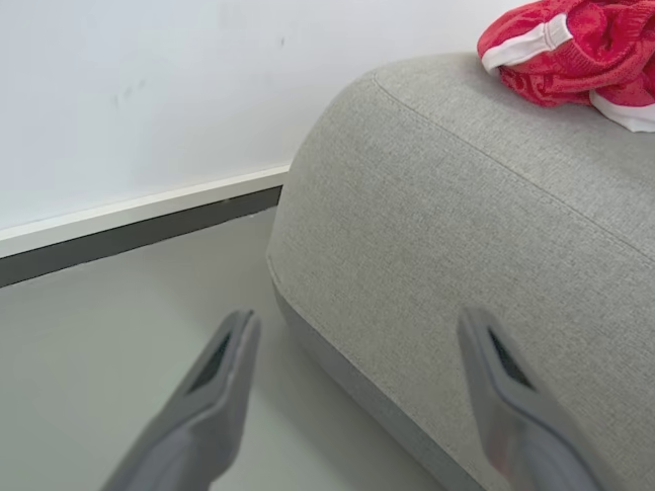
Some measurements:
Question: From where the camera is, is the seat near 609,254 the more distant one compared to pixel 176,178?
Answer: no

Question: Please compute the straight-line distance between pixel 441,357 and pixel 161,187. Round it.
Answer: 42 cm

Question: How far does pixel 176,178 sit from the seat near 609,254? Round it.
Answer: 51 cm

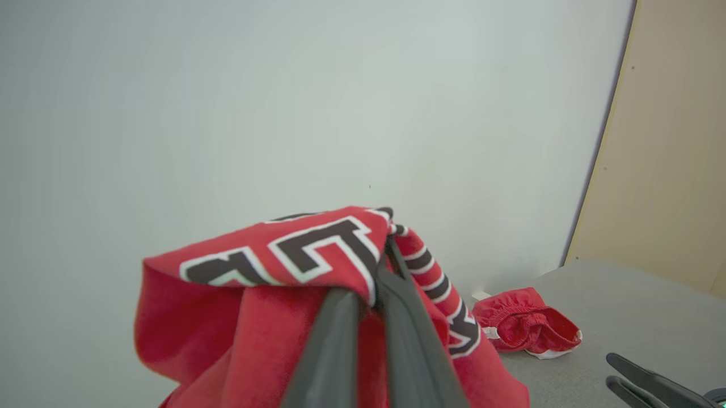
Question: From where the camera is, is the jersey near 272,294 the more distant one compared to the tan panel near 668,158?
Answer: no

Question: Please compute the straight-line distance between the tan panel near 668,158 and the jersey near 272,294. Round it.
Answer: 156 cm

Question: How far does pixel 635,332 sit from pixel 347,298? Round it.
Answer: 79 cm

